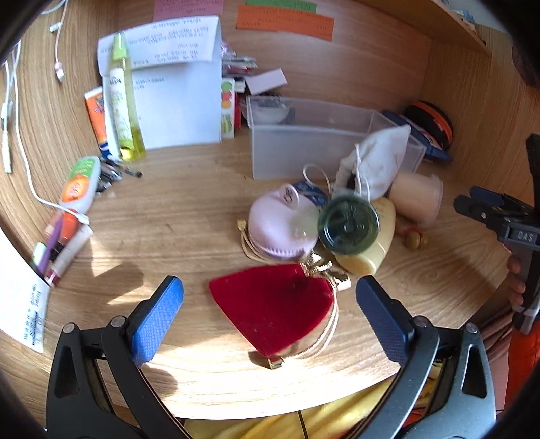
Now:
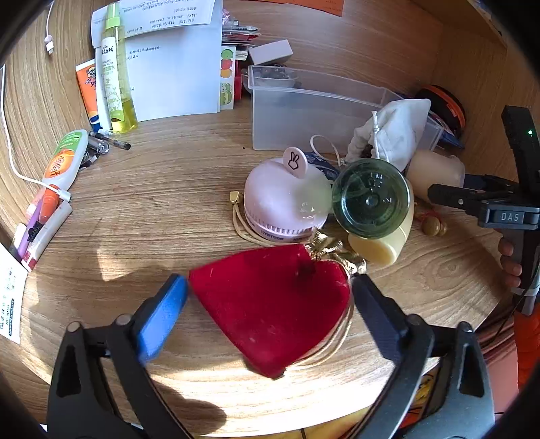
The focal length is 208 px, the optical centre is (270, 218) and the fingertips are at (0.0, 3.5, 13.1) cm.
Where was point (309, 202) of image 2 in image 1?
[301, 228]
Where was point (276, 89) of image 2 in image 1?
[272, 127]
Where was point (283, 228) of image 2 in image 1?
[281, 249]
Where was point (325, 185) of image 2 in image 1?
[314, 214]
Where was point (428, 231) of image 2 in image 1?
[409, 244]
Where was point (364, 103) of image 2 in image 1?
[350, 133]
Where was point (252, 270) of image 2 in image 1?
[259, 283]
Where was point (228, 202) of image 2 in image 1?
[236, 228]
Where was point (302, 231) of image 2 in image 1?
[297, 251]
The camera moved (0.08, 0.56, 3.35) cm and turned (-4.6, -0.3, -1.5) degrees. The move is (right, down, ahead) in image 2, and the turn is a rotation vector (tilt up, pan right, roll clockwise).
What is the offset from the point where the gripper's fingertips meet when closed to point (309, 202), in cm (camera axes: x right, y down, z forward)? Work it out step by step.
In image 1: (301, 228)
Lens distortion: small
Corrected for the turn = (301, 228) rotated by (4.6, 0.3, 1.5) degrees = (302, 212)
Shift in y = 212 - 202 = 10 px
Pixels from centre = 212 - 218 = -6 px
Depth = (focal length * move down - pixels from centre * move ahead) / shift = (208 * 0.56 - (-6) * 3.35) / 10 = (116.48 - (-20.1)) / 10 = 136.58 / 10 = 13.7 cm
Right of the camera = (x - centre x) * depth / focal length = (309 - 270) * 13.7 / 208 = 2.6 cm
Down from the camera = (y - centre y) * depth / focal length = (202 - 218) * 13.7 / 208 = -1.1 cm
From the fingertips = (right, down, depth) - fingertips = (2.6, -1.1, 13.7) - (0.0, 3.5, 13.1) = (2.6, -4.6, 0.6) cm
Between the fingers? no
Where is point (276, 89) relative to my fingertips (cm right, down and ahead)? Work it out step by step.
In image 1: (272, 127)
Lens distortion: too large to triangulate
Depth ≈ 16.3 cm
Right of the camera ≈ 0.6 cm
Down from the camera ≈ -11.7 cm
From the fingertips = (right, down, depth) - fingertips = (0.6, -11.7, 16.3) - (0.0, 3.5, 13.1) = (0.6, -15.2, 3.2) cm
Between the fingers? no
